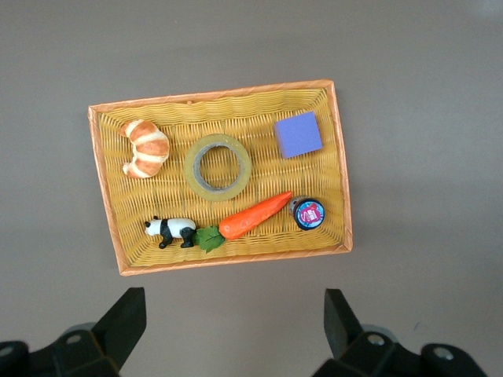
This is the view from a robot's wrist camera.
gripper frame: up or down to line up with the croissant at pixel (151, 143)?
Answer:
up
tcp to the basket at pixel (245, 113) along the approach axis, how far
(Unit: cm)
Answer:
38.2 cm
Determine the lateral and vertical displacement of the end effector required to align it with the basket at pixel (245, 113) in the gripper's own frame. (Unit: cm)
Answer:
0.5 cm to the left; 16.6 cm up
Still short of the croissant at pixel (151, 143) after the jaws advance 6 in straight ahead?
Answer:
yes
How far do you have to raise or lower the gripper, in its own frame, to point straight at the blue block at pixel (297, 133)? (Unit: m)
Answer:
0.127 m up
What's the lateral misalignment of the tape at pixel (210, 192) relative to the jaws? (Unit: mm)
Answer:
63 mm to the left
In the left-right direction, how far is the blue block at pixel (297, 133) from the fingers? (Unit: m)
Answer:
0.078 m to the right
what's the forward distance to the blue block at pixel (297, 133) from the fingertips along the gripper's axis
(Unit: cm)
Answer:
33.0 cm
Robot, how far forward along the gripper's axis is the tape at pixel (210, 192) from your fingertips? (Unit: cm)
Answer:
34.4 cm
